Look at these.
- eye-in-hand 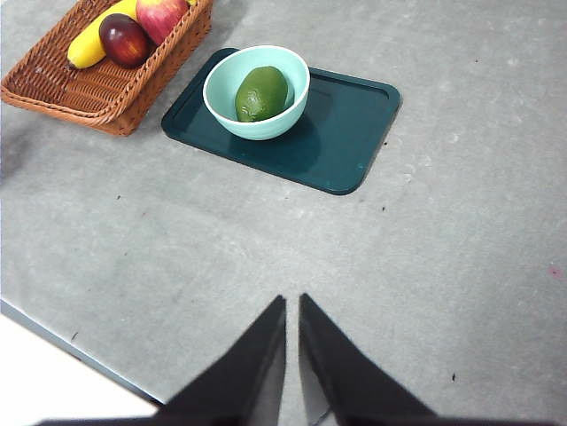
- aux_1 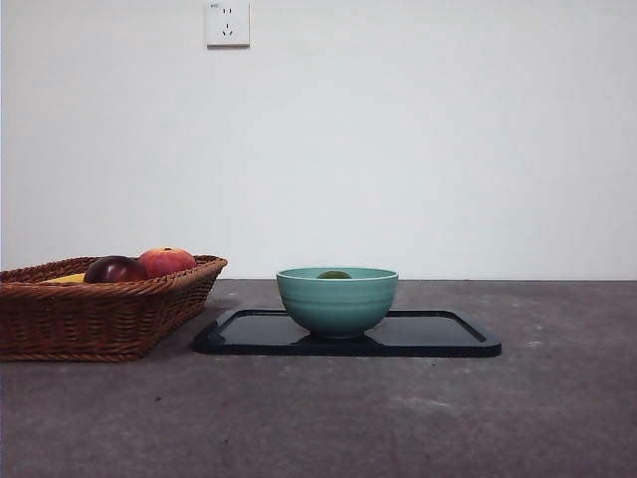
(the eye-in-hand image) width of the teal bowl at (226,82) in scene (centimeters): 11.6
